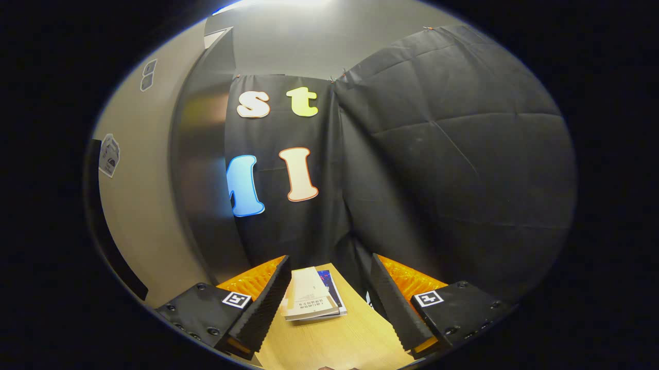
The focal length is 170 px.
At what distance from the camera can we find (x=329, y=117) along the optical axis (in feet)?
3.167

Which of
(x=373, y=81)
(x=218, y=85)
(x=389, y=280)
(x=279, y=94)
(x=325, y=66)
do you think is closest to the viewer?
(x=389, y=280)

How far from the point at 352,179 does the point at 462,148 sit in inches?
22.55

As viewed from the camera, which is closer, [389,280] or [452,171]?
[389,280]

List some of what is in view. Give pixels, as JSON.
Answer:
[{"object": "wooden tabletop", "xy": [334, 339]}]

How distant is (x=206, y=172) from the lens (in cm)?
30.7

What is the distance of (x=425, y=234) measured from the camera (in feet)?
1.752

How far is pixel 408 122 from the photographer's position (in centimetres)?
53.3

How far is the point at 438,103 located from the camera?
395 mm

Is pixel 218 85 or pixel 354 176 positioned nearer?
pixel 218 85

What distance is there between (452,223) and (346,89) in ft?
3.263

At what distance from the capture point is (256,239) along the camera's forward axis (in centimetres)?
69.7

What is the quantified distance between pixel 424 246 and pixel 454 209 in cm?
22.2

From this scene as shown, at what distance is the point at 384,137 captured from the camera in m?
0.653

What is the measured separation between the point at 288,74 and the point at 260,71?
209mm

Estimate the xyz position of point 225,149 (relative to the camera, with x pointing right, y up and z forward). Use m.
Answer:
(-0.501, 0.216, 0.651)

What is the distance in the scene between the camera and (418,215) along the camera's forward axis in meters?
0.559

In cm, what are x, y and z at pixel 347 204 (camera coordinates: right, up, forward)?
(9.8, -10.0, 90.3)
